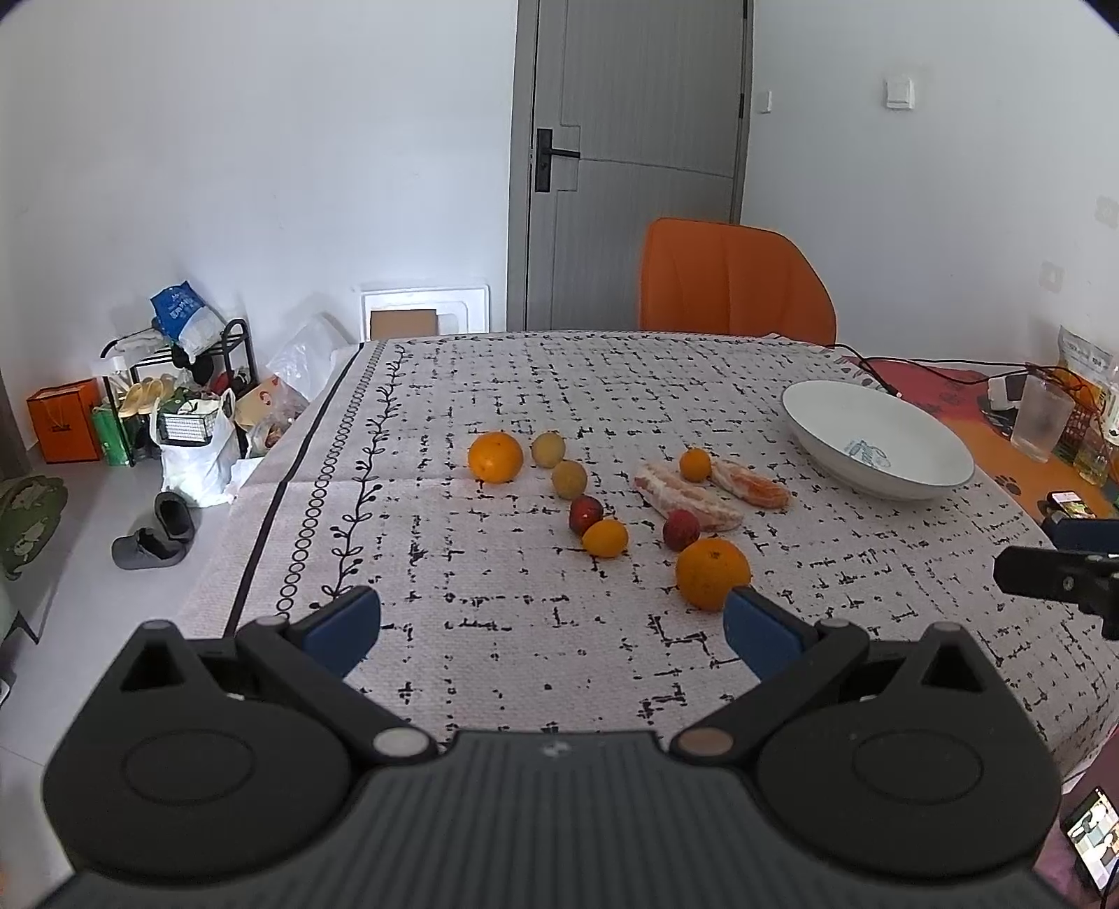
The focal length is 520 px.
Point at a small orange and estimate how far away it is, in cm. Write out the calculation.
Location: (713, 566)
Edges: (683, 597), (736, 547)
Size in pixels = √((736 - 683)² + (597 - 547)²) = 73 px
Actual size ≈ 4.0 cm
Depth = focal length × actual size / size in pixels = 520 × 4.0 / 73 = 28.5 cm
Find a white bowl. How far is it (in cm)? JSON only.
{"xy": [880, 443], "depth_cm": 45.5}
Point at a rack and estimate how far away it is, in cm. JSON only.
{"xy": [235, 335], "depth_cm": 160.7}
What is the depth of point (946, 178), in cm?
79.9
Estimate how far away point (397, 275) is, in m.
1.71
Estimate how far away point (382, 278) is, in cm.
170.6
